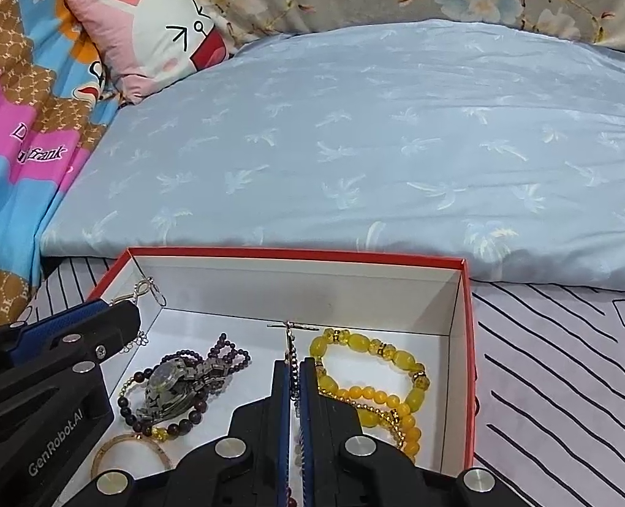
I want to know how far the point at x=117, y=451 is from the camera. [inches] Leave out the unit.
7.7
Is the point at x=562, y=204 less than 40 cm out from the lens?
yes
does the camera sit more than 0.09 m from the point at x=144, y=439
yes
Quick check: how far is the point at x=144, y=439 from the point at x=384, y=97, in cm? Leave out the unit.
47.9
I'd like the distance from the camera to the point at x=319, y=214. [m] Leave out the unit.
0.296
